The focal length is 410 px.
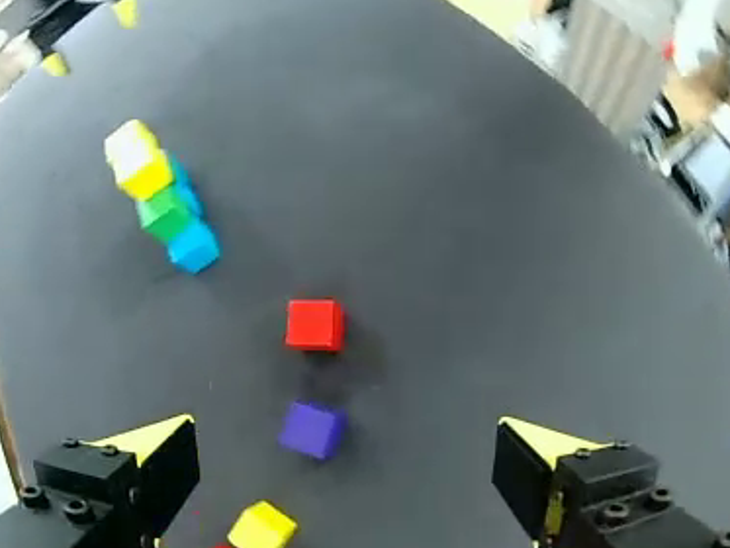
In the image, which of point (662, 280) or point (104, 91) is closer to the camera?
point (662, 280)

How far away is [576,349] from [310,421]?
0.185 meters

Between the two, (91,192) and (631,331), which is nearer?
(631,331)

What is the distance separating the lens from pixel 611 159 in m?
0.292

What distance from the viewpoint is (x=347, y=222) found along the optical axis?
1.034 feet

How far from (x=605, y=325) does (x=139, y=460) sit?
28.6 cm

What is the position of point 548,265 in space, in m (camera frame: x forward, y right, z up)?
(0.278, 0.133, 0.006)

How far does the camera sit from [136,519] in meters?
0.066

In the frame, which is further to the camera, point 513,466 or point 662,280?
point 662,280

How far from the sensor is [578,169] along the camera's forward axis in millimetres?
296

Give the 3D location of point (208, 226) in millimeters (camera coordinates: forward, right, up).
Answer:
(337, -135, 42)

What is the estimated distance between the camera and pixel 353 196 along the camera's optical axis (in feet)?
1.054

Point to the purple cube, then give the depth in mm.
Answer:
(312, 425), 244 mm

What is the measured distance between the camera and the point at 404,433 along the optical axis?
26.1cm

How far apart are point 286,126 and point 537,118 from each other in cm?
22.4

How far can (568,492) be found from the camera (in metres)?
0.068

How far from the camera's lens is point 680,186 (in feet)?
2.323

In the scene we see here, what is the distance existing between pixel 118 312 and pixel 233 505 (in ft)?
0.660
